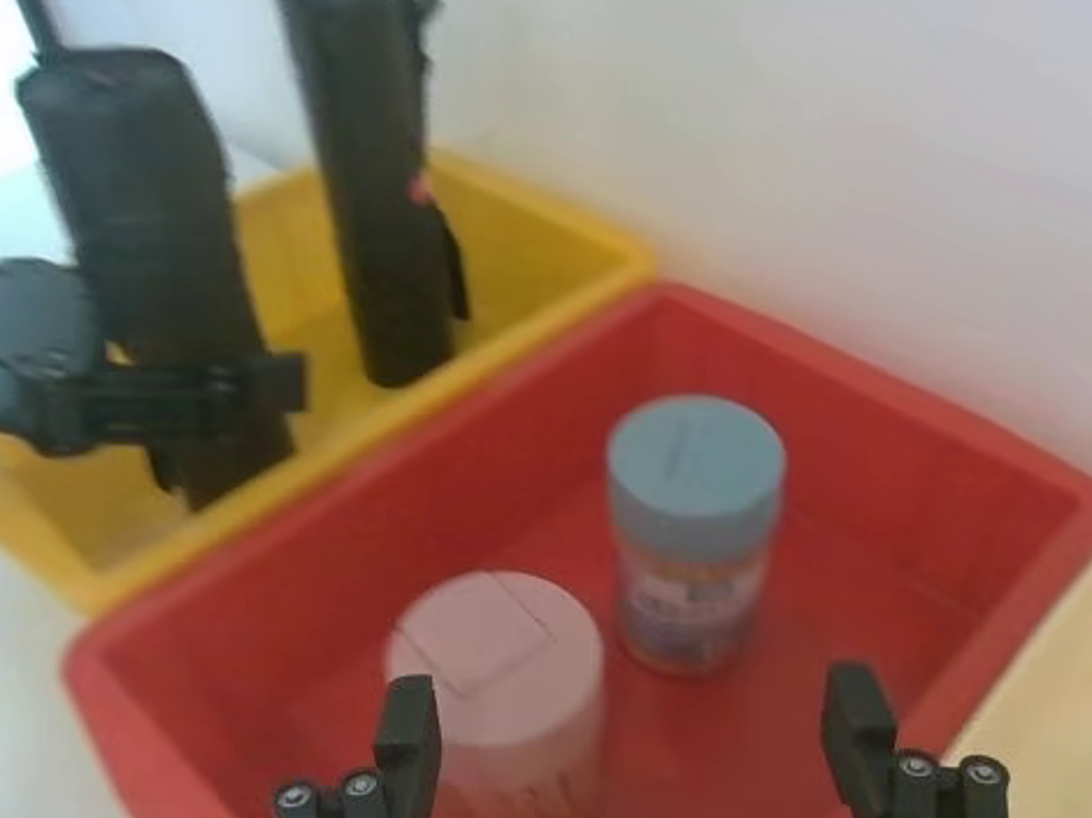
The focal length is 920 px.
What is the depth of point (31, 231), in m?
0.510
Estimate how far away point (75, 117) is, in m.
0.231
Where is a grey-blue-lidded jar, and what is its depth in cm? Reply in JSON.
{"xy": [695, 461], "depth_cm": 24.8}
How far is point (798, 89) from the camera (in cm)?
30.9
